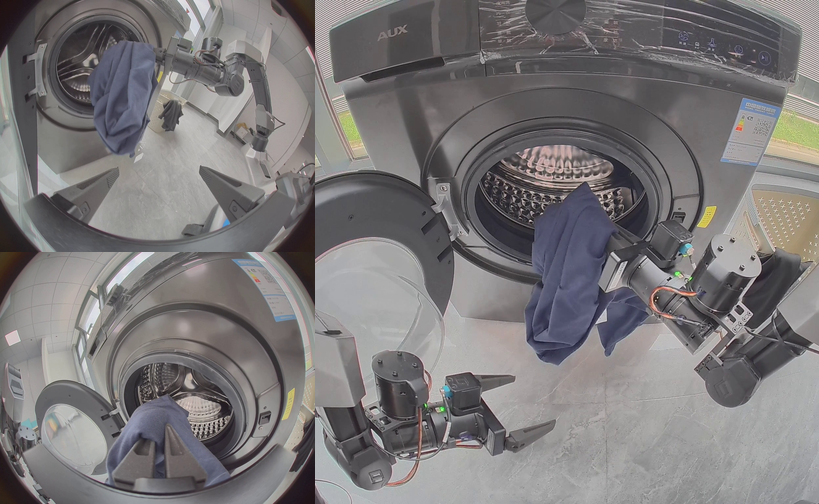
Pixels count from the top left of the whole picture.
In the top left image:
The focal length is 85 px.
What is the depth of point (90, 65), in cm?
31.6
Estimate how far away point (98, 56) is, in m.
0.311
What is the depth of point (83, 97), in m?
0.267
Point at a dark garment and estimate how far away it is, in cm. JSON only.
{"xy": [170, 114], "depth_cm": 64.0}
